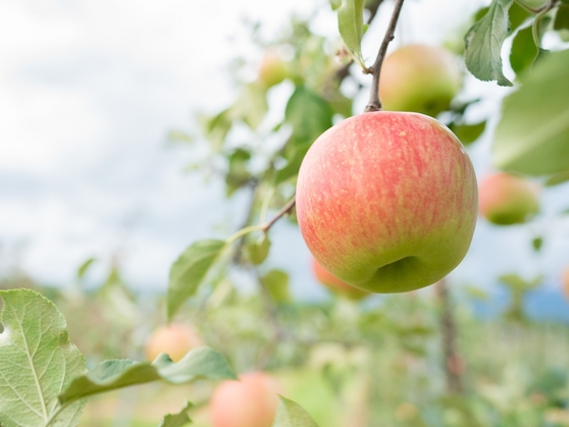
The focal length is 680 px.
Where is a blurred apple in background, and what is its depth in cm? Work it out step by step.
Location: (419, 79)
Edge pixels: (379, 87), (460, 71)
Span in pixels = √((460 - 379)² + (87 - 71)²) = 83 px
True span ≈ 6.8 cm
Depth = focal length × true span / span in pixels = 680 × 6.8 / 83 = 55.7 cm
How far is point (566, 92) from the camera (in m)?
0.249
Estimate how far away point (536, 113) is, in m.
0.249
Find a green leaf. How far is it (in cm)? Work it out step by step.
Location: (149, 373)
Edge pixels: (59, 395), (226, 361)
Span in pixels = √((226 - 59)² + (395 - 361)²) = 170 px
True span ≈ 7.2 cm
Depth = focal length × true span / span in pixels = 680 × 7.2 / 170 = 28.8 cm
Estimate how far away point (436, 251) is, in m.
0.368
